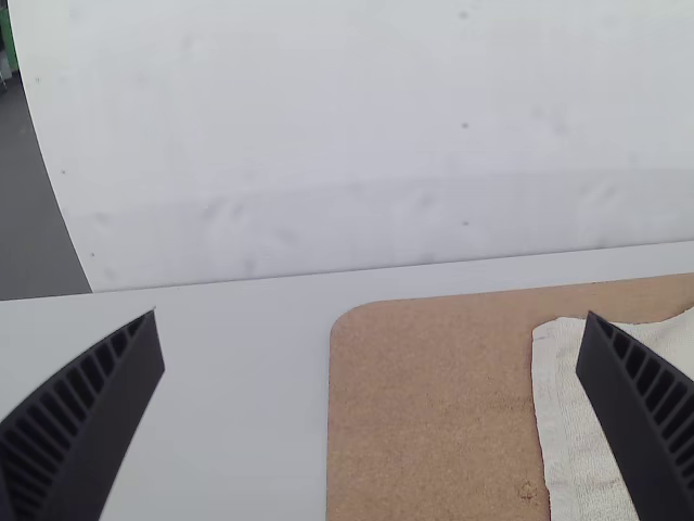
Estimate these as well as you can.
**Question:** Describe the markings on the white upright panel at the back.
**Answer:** It has a few small dark dots and faint grey smudges.

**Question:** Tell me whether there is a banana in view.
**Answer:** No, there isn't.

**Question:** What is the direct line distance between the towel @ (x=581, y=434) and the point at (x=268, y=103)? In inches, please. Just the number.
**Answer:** 20.1

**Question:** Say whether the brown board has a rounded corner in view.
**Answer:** Yes, it does.

